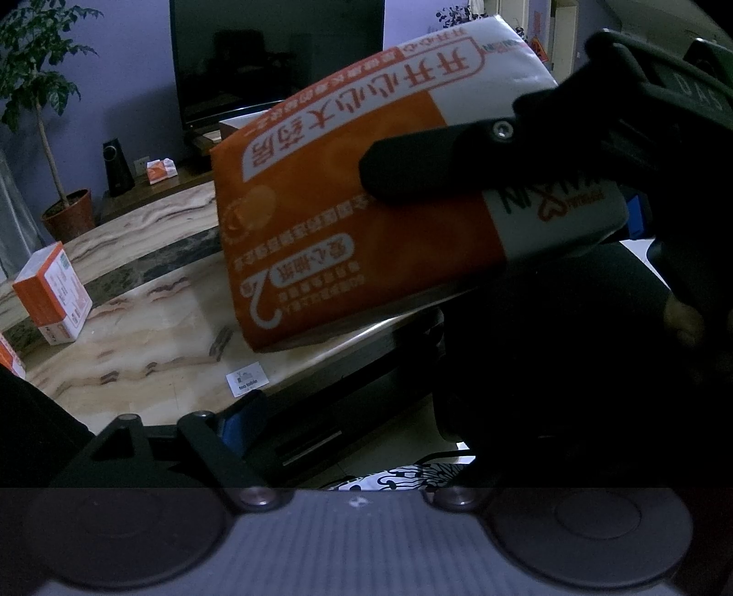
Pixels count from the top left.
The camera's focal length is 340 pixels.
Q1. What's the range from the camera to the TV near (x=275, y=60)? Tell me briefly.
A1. Approximately 1242 mm.

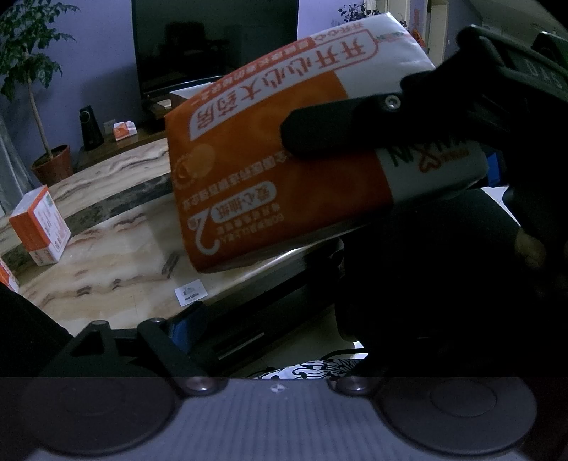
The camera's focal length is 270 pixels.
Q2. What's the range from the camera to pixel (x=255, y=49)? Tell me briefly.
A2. Approximately 1409 mm.

